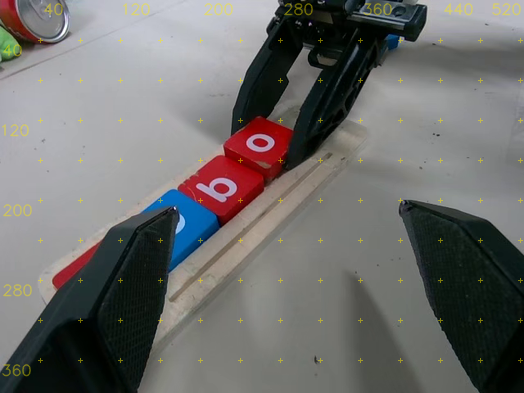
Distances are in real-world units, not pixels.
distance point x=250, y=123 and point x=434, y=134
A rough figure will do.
11 cm.

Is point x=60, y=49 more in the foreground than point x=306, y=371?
No.

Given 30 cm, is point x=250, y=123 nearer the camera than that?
Yes.

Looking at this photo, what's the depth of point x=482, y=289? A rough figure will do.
7 cm.

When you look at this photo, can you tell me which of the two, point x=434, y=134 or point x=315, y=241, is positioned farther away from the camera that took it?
Point x=434, y=134.

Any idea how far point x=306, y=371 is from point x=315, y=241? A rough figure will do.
5 cm.

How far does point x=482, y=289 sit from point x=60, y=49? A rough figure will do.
38 cm.

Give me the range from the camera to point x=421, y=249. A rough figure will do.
9 cm.

